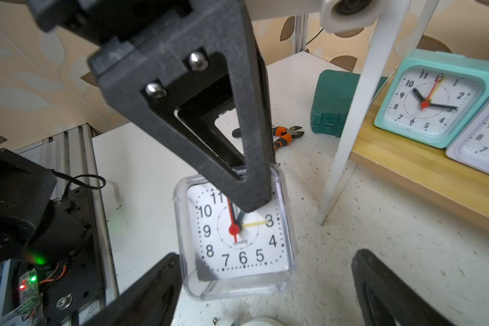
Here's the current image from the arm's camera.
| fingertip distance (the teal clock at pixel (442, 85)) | 170 mm. |
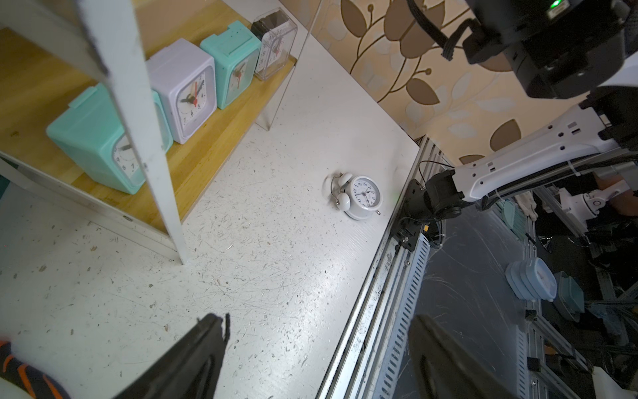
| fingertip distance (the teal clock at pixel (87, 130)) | 172 mm. |
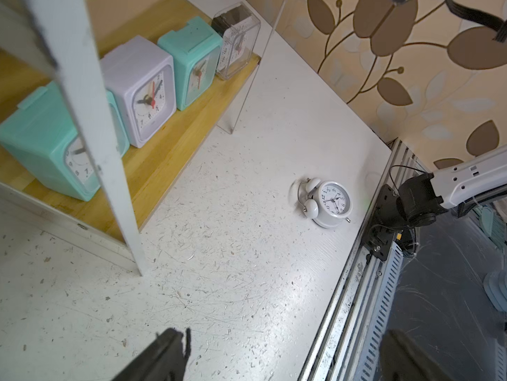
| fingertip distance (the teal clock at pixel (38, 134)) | 172 mm. |
